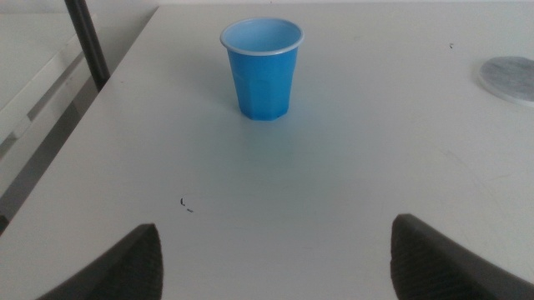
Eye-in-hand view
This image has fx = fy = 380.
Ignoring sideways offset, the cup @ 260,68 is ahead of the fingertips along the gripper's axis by 0.230 m.
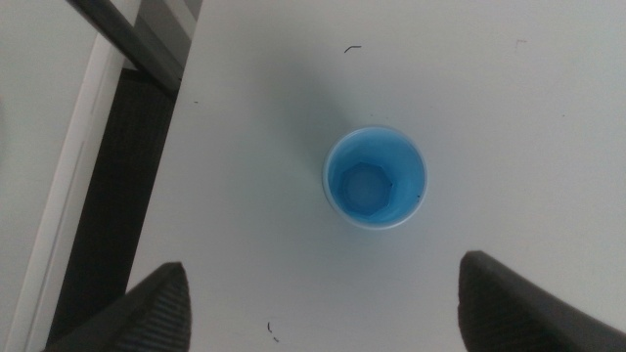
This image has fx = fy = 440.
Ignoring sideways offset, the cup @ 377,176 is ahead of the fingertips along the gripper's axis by 0.256 m.
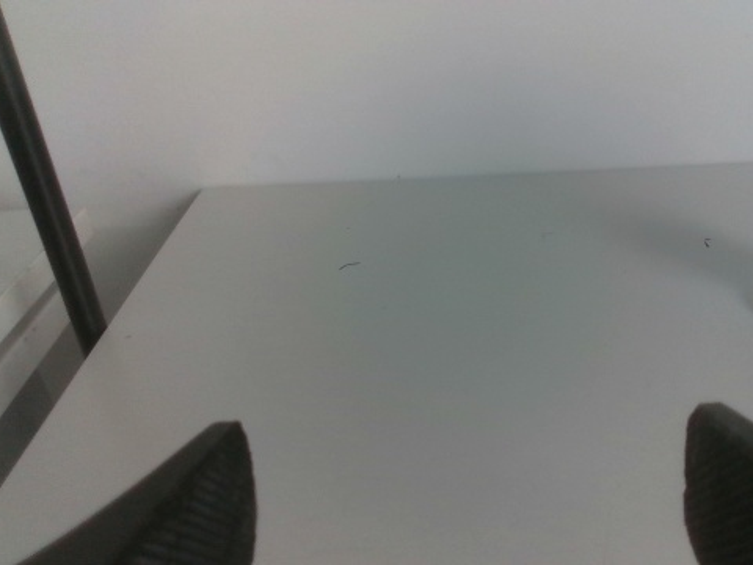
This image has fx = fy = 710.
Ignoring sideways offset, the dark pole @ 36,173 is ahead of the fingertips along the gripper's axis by 0.307 m.
